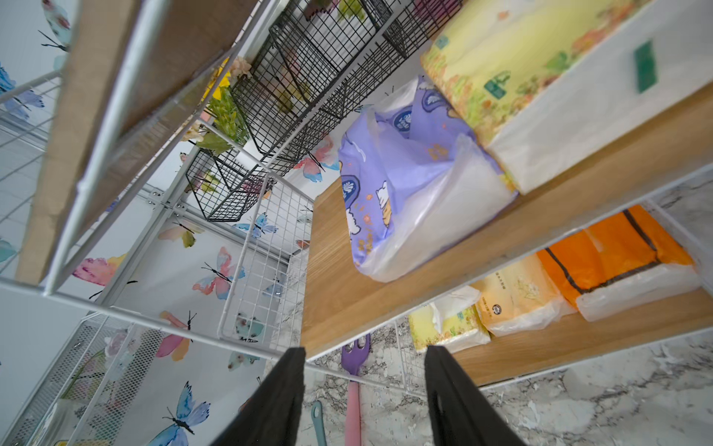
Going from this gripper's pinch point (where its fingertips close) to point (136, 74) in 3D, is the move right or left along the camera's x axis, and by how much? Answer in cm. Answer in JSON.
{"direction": "left", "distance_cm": 5.9}

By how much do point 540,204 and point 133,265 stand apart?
0.776 metres

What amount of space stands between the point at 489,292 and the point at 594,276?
0.106m

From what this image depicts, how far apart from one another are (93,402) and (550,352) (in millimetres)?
642

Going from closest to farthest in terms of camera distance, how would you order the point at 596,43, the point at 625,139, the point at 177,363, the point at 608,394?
1. the point at 596,43
2. the point at 625,139
3. the point at 608,394
4. the point at 177,363

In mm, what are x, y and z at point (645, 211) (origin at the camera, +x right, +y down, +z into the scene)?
(264, -9, 228)

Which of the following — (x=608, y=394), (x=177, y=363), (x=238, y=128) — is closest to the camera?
(x=608, y=394)

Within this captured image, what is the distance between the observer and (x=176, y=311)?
64.7 cm

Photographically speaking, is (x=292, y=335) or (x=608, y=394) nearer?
(x=608, y=394)

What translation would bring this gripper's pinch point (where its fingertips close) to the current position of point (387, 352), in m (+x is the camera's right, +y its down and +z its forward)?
(0.051, 0.164, 0.346)

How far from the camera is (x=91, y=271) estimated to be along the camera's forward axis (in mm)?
559

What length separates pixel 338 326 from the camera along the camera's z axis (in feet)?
0.645

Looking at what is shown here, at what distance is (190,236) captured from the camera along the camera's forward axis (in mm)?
729

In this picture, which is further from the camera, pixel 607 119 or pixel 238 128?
pixel 238 128

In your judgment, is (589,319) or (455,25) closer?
(455,25)

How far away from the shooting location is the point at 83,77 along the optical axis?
66 mm

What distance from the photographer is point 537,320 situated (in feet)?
0.897

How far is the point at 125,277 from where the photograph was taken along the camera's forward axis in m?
0.559

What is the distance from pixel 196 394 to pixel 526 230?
79.4cm

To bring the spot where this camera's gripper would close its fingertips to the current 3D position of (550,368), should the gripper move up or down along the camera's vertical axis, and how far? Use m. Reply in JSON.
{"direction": "down", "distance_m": 0.104}

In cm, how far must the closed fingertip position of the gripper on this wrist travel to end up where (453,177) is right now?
8.8

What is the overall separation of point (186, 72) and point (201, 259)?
0.723m

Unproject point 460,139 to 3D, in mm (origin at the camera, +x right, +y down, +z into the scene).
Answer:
(46, -34, 112)

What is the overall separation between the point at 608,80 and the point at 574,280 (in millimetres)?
217

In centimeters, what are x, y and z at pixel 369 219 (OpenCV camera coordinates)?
(0.8, -0.1, 17.2)

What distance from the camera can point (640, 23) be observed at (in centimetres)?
8.3

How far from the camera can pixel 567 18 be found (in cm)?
9.8
